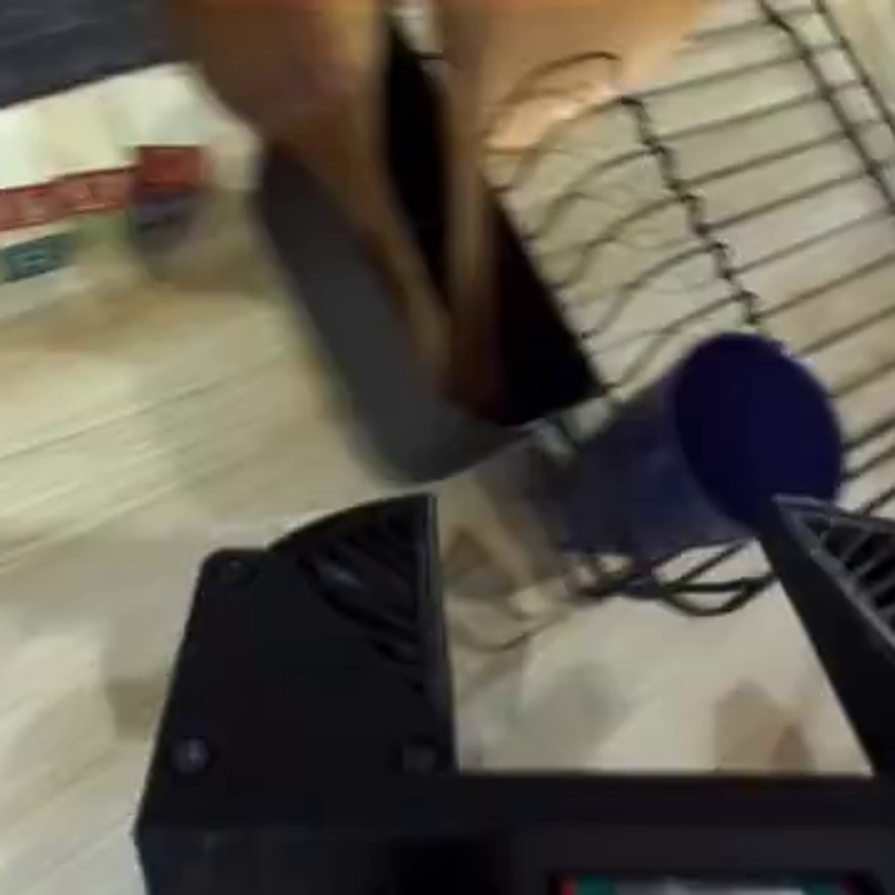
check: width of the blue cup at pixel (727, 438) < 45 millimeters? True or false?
False.
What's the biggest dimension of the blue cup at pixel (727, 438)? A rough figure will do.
116 millimeters.
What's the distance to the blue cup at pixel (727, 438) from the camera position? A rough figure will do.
373 millimeters.
